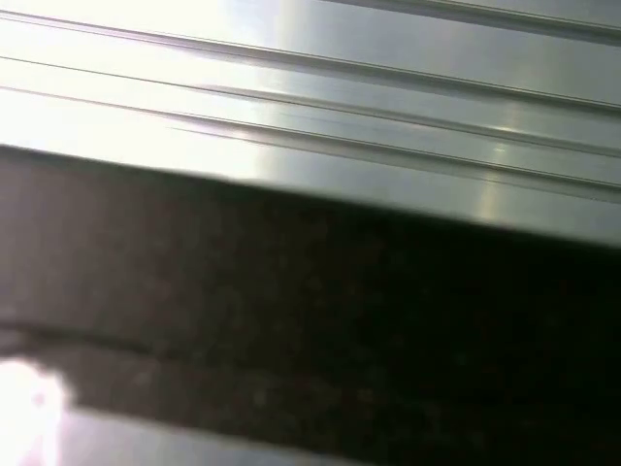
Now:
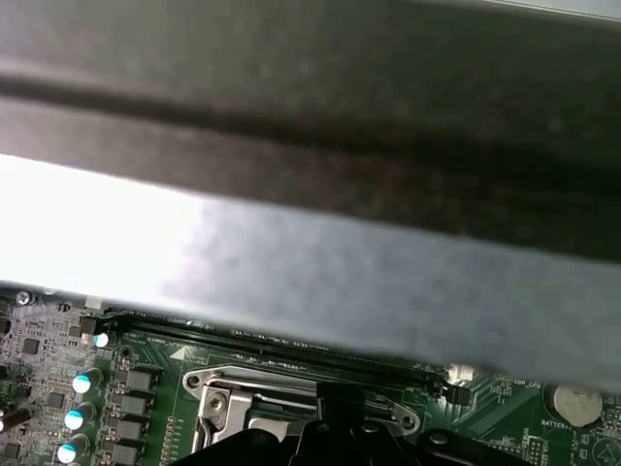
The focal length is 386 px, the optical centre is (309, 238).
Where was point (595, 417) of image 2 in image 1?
out of view
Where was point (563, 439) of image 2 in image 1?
out of view
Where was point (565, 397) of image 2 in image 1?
out of view
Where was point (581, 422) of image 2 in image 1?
out of view
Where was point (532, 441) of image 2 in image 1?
out of view
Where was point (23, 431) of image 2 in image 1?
out of view
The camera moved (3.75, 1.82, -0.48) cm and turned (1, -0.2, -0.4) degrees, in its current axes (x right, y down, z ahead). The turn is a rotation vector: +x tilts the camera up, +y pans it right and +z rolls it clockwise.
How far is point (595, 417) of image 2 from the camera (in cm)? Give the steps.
In image 1: out of view, so can't triangulate
Estimated depth: about 15.6 cm
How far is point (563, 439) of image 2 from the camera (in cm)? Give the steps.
In image 1: out of view, so can't triangulate
Estimated depth: about 16.2 cm
